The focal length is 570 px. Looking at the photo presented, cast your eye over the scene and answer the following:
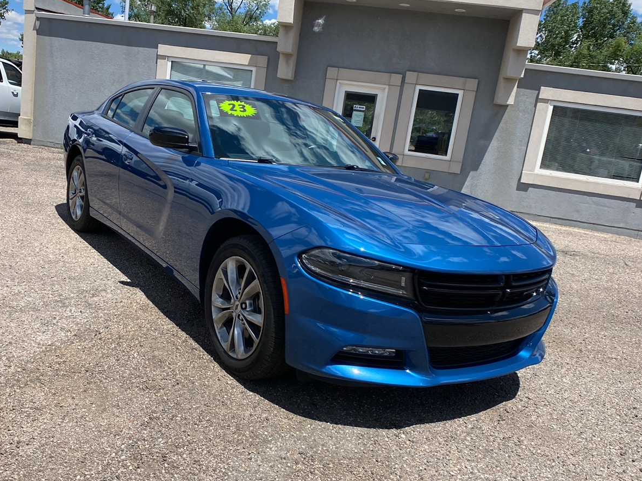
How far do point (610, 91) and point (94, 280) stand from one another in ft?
32.8

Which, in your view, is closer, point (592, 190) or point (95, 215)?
point (95, 215)

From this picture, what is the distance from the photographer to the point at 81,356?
302 centimetres

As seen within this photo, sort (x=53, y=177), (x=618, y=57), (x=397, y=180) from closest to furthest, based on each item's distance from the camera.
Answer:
(x=397, y=180) < (x=53, y=177) < (x=618, y=57)

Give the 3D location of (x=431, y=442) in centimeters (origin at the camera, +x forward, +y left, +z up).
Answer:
(273, -52, -95)

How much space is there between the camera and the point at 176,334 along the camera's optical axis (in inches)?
137

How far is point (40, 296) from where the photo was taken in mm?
3760

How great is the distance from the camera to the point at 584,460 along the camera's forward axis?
2.76m

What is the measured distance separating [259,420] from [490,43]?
1000 centimetres

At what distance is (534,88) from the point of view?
10.9 metres

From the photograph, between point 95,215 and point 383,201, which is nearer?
point 383,201

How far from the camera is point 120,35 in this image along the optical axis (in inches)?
460

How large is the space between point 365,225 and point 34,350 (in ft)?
6.22

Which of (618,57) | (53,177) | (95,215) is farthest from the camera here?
(618,57)

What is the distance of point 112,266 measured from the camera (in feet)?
15.2

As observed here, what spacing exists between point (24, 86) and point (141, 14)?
5493 centimetres

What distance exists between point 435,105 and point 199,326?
28.7 ft

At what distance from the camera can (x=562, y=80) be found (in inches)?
427

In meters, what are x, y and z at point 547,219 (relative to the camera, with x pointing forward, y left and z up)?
(11.22, -4.29, 0.41)

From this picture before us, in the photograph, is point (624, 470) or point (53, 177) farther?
point (53, 177)

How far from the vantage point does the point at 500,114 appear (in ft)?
36.4

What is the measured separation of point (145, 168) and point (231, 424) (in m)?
2.10

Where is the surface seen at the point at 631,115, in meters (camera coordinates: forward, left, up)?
(10.85, -5.64, 2.27)
